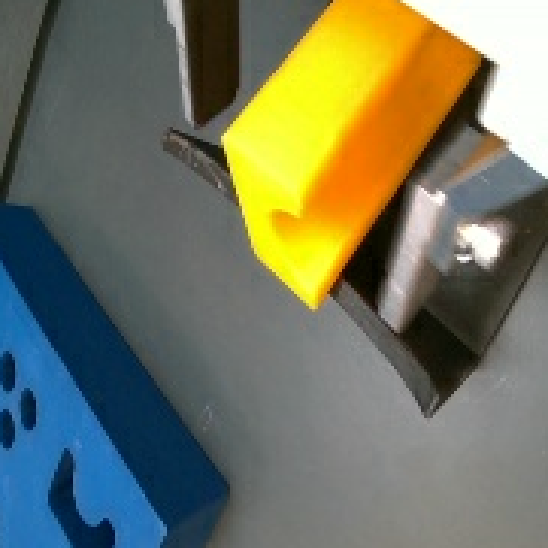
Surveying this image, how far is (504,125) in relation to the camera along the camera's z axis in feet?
0.310

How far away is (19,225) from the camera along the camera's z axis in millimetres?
328

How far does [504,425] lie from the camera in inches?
7.32

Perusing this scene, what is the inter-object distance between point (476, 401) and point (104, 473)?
177 millimetres

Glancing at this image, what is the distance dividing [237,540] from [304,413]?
0.228 ft

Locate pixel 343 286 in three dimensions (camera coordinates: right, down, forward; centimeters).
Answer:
(2.3, 0.3, 15.9)

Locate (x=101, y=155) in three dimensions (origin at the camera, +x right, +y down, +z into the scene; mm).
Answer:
(-114, -59, 313)

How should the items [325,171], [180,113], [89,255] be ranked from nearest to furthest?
[325,171]
[180,113]
[89,255]

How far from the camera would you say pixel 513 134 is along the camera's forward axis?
93mm

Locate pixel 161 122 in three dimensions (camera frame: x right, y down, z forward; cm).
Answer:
(-6.7, -6.8, 28.4)

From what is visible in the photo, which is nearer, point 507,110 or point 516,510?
point 507,110

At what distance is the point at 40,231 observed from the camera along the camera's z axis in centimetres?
33.8

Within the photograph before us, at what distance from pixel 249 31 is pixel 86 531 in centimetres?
22.4

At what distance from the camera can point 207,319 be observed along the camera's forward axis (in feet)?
0.868

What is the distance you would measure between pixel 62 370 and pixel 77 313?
44 millimetres

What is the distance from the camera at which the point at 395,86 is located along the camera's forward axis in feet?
0.435

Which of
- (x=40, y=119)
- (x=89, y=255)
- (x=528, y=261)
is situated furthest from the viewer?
(x=40, y=119)

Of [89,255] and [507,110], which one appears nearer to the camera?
[507,110]

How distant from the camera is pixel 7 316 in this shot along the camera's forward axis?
28.2cm

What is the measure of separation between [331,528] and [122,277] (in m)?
0.171

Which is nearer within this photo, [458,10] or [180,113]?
[458,10]

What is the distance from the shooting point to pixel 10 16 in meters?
0.328

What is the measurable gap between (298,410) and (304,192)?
132 mm
